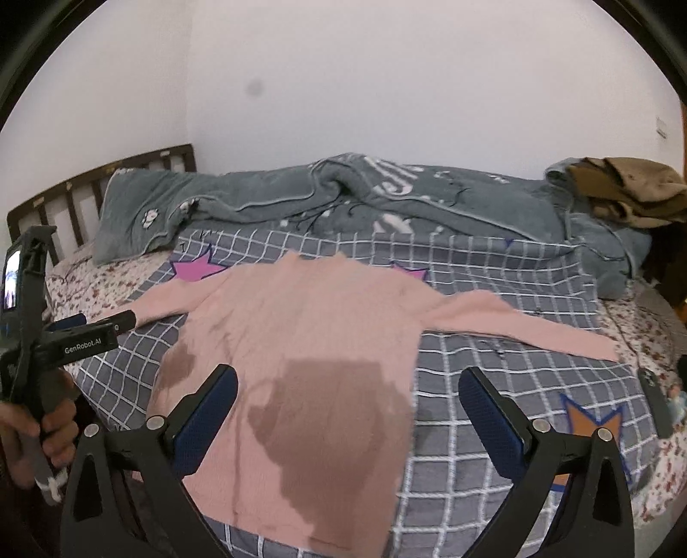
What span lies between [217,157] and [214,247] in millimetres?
753

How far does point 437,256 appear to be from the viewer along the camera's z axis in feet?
1.803

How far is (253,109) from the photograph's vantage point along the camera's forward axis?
2.889ft

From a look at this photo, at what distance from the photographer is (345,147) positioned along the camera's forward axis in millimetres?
901

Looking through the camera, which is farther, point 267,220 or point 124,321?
point 267,220

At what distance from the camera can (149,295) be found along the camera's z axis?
0.418 m

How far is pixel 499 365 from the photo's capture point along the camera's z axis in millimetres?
296

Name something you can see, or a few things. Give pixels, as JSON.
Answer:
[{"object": "brown garments", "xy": [621, 189]}]

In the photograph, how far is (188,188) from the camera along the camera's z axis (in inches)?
28.21

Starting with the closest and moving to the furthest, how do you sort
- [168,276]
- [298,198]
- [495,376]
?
[495,376] < [168,276] < [298,198]

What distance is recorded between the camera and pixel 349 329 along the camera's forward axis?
1.220ft

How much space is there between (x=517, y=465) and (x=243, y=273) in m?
0.532

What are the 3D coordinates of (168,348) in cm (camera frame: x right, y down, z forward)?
(-24.9, 7.8, 29.8)

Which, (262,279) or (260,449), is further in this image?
(262,279)

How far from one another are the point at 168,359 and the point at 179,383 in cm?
3.5

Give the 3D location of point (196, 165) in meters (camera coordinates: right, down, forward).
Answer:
(-0.780, -0.650, 1.075)

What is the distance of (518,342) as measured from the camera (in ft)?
1.090

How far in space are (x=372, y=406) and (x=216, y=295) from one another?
1.121 ft
